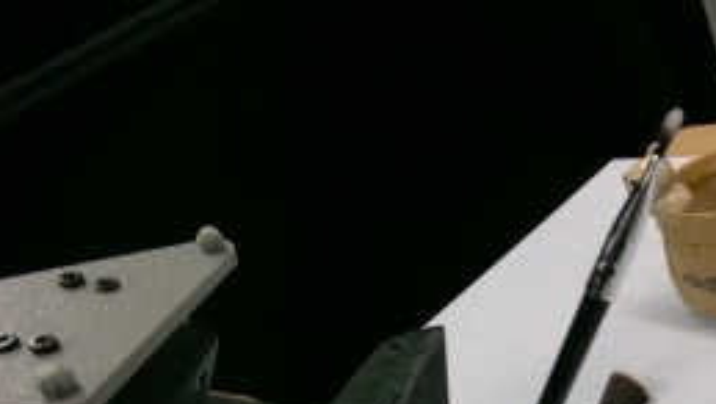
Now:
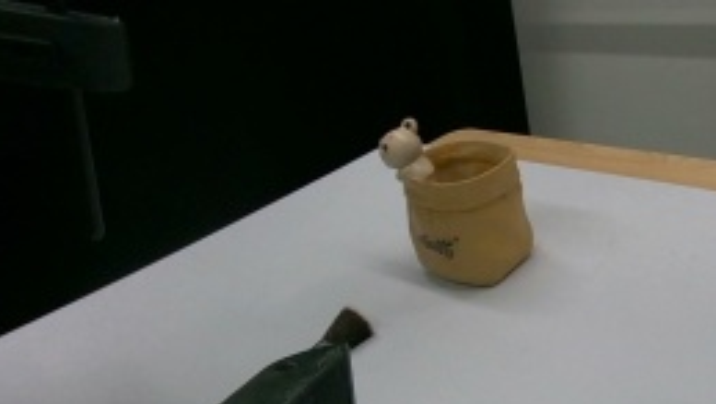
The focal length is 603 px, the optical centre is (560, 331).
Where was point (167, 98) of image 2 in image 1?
[400, 167]
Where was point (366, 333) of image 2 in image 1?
[642, 399]
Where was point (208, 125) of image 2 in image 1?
[436, 183]
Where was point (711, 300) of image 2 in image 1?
out of view
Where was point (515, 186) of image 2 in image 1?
out of view
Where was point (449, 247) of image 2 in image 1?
out of view
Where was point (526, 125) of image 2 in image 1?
out of view
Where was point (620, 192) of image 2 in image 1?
out of view
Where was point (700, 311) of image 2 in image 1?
out of view
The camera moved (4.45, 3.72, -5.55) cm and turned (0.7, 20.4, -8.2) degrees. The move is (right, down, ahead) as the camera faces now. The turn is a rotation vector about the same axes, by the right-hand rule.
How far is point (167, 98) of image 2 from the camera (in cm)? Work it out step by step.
In image 1: (400, 167)
Lens distortion: small
Without the rotation = (400, 167) rotated by (-0.7, -20.4, 8.2) degrees = (167, 105)
Shift in y = 105 − 98 = 7 px, too small to triangulate
Estimated depth ≈ 104.0 cm
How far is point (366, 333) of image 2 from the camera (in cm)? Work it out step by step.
In image 1: (642, 399)
Lens distortion: small
Without the rotation = (642, 399) rotated by (-0.7, -20.4, 8.2) degrees = (414, 403)
Shift in y = 403 − 333 = 70 px
Pixels from centre = 403 − 331 = 72 px
Depth = (focal length × move down − pixels from centre × move ahead) / shift = (603 × 3.72 − 72 × (-5.55)) / 70 = (2243.16 − (-399.6)) / 70 = 2642.76 / 70 = 37.8 cm
